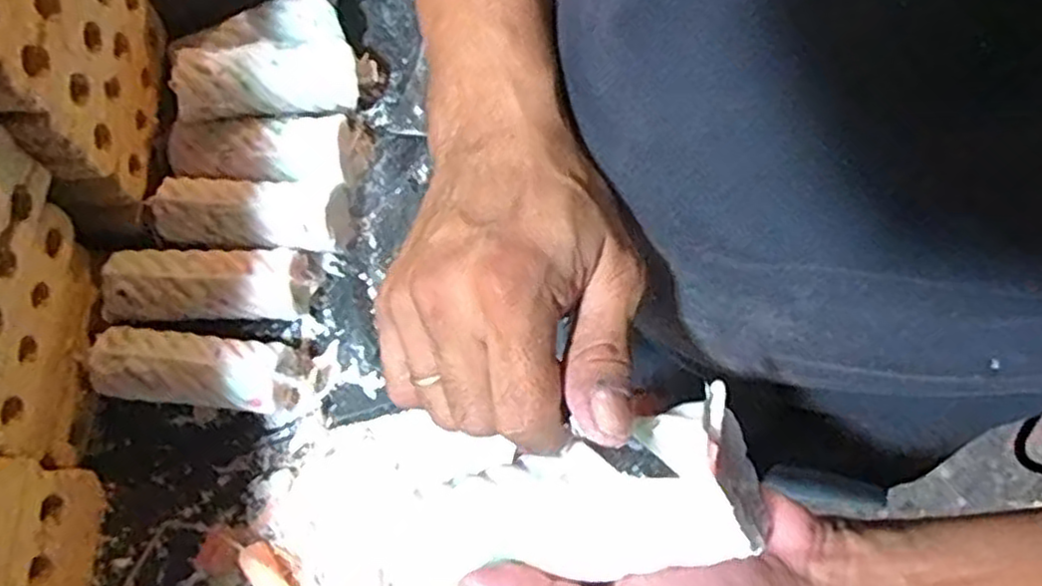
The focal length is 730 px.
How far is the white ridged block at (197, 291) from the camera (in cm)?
55.7
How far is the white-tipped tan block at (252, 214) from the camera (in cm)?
56.5
